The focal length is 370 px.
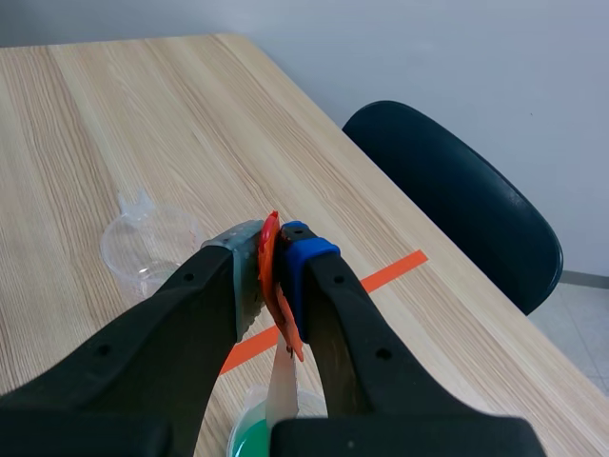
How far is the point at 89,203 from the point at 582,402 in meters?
0.653

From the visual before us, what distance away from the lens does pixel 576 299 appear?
153.2 centimetres

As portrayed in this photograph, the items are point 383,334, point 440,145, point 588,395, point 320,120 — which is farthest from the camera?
point 320,120

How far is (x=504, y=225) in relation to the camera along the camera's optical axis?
0.554m

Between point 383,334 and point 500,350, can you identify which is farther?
point 500,350

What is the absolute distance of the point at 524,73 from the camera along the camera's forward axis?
2.920 ft

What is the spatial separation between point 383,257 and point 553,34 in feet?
2.335

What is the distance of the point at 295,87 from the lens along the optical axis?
2.461 ft

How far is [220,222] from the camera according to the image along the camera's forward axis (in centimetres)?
49.3

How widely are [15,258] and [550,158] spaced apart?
1.253 m

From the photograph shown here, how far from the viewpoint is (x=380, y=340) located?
68mm

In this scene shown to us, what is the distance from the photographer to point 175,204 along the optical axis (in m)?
0.494

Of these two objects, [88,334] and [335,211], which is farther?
[335,211]

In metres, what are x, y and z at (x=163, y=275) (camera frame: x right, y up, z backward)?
(-0.169, -0.056, -0.427)

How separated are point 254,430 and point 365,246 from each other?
0.916 feet

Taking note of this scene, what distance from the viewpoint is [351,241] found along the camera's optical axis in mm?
524

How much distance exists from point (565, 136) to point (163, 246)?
1094mm

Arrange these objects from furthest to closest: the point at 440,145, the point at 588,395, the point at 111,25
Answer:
the point at 111,25 → the point at 440,145 → the point at 588,395

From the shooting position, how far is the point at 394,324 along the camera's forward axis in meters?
0.455

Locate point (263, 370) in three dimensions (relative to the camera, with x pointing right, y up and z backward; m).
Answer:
(-0.049, -0.149, -0.385)

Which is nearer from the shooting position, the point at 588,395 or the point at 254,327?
the point at 254,327

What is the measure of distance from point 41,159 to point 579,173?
1.341 m

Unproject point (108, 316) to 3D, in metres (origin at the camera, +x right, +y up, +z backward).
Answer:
(-0.210, -0.094, -0.384)
